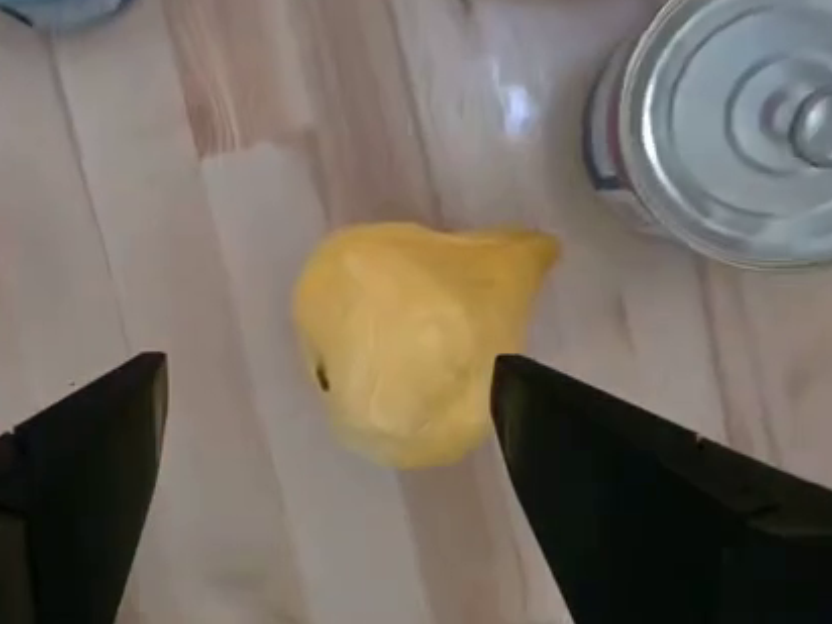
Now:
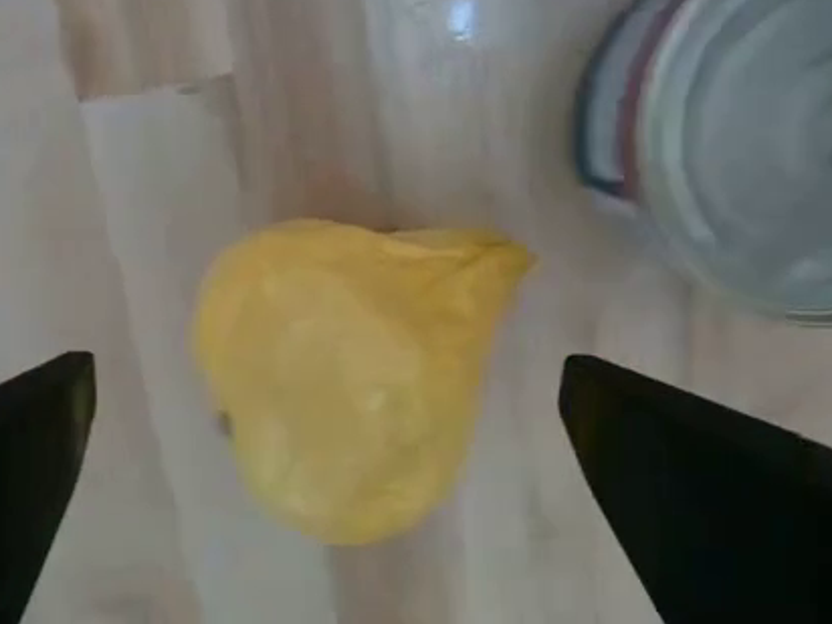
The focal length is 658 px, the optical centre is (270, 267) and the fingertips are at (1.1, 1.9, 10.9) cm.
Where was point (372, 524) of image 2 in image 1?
[438, 439]
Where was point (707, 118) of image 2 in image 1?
[676, 120]
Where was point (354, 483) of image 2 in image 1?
[420, 407]
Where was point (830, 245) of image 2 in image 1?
[796, 208]
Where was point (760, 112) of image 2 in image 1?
[716, 111]
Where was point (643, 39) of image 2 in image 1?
[618, 68]
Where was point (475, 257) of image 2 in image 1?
[509, 244]
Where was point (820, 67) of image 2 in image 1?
[756, 74]
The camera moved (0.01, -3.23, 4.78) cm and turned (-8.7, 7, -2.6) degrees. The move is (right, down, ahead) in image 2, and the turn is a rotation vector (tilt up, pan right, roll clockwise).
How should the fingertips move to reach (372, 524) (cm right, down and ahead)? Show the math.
Match in image 1: (438, 439)
Lens distortion: small
Corrected for the turn = (438, 439) rotated by (8.7, -7, 2.6) degrees = (346, 338)
Shift in y = 338 - 524 = -186 px
Pixels from centre = 338 - 267 = 71 px
Depth = (focal length × move down - pixels from centre × move ahead) / shift = (658 × (-3.23) - 71 × 4.78) / (-186) = (-2125.34 - 339.38) / (-186) = -2464.72 / (-186) = 13.3 cm
Right of the camera = (x - centre x) × depth / focal length = (372 - 270) × 13.3 / 658 = 2.1 cm
Down from the camera = (y - centre y) × depth / focal length = (524 - 267) × 13.3 / 658 = 5.2 cm
Offset = (right, down, depth) - fingertips = (2.1, 5.2, 13.3) - (1.1, 1.9, 10.9) = (1.0, 3.3, 2.4) cm
If I closed now, would that point be between the fingertips? no
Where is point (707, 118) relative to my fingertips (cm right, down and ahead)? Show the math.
Match in image 1: (676, 120)
Lens distortion: small
Corrected for the turn = (676, 120) rotated by (8.7, -7, 2.6) degrees = (595, 41)
Shift in x = 595 - 707 = -112 px
Pixels from centre = 595 - 270 = 325 px
Depth = (focal length × move right - pixels from centre × move ahead) / shift = (658 × 0.01 - 325 × 4.78) / (-112) = (6.58 - 1553.5) / (-112) = -1546.92 / (-112) = 13.8 cm
Right of the camera ≈ 9.3 cm
Down from the camera ≈ -3.2 cm
Offset = (right, down, depth) - fingertips = (9.3, -3.2, 13.8) - (1.1, 1.9, 10.9) = (8.2, -5.1, 2.9) cm
If I closed now, would that point be between the fingertips? no
